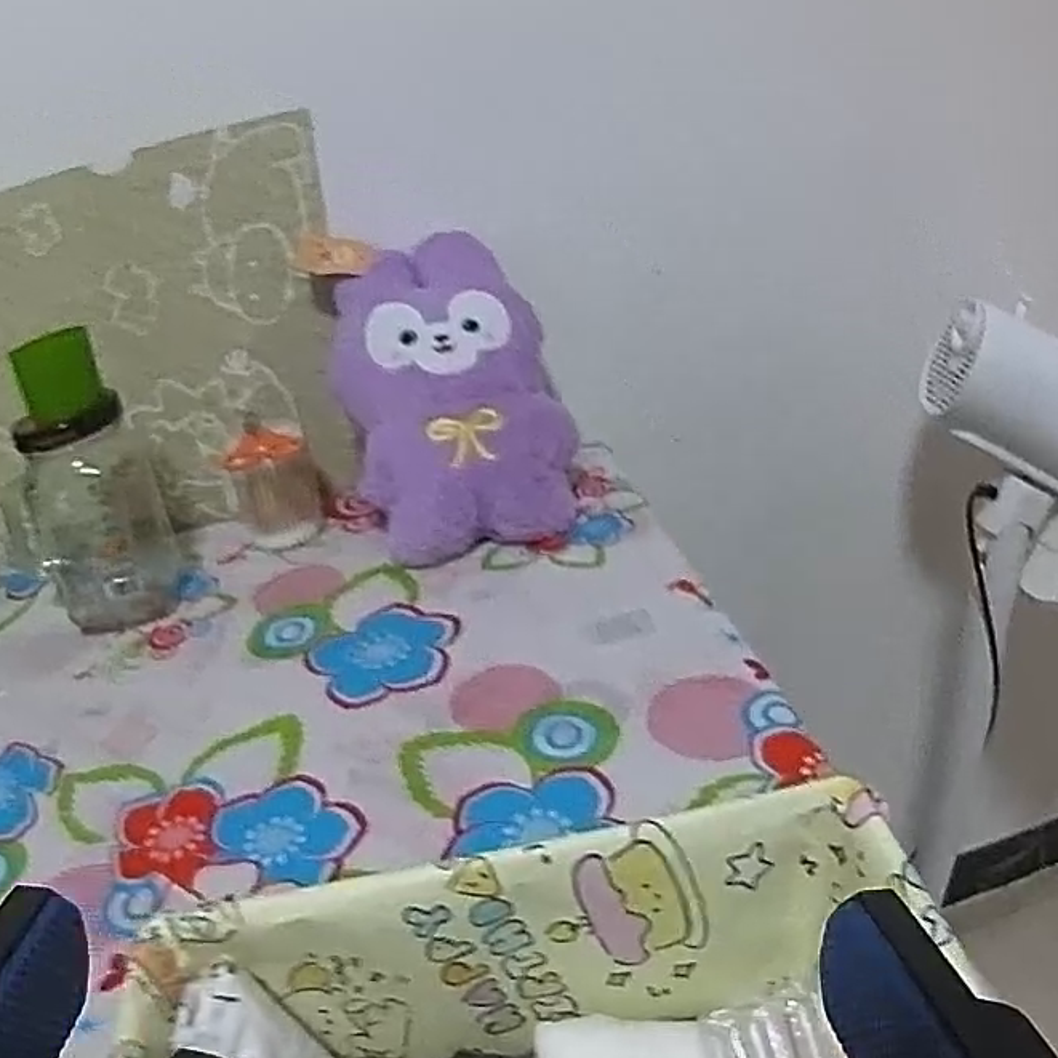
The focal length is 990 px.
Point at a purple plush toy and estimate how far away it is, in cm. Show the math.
Location: (455, 410)
Edges: (352, 420), (545, 372)
Size in the image = √((545 - 352)² + (420 - 372)²) = 199 px
True size ≈ 12.5 cm
Distance = focal length · true size / size in the image = 990 · 12.5 / 199 = 62.2 cm
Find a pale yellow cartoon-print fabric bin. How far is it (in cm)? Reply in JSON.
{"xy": [677, 916], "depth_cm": 25.3}
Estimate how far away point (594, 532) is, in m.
0.606
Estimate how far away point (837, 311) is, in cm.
71.4
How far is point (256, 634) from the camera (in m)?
0.569
